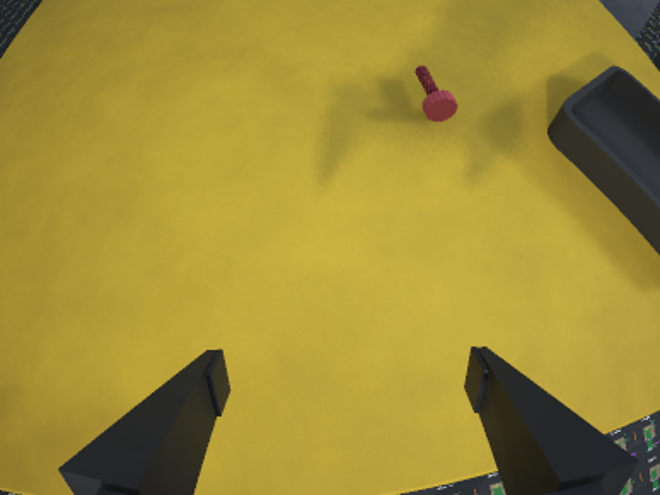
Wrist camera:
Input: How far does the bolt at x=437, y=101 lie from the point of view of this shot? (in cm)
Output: 25.0 centimeters
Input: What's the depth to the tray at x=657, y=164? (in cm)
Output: 26.2 centimeters
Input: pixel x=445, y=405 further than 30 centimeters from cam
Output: no
